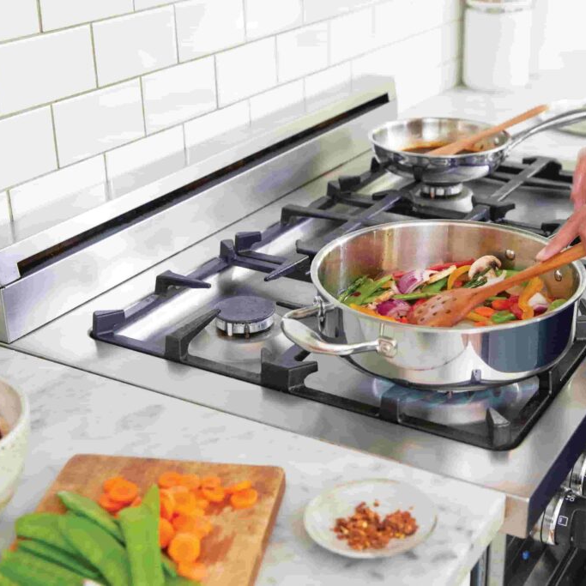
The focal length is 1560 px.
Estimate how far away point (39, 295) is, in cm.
166.0
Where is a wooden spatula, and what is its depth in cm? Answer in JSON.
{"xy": [472, 299], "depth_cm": 159.5}
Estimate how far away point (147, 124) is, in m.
1.87
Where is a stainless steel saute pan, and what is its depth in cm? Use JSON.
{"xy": [420, 341], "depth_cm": 148.8}
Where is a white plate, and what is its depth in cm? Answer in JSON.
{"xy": [368, 496], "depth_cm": 137.6}
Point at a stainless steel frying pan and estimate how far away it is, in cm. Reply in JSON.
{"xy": [451, 132], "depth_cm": 218.0}
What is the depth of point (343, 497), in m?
1.37
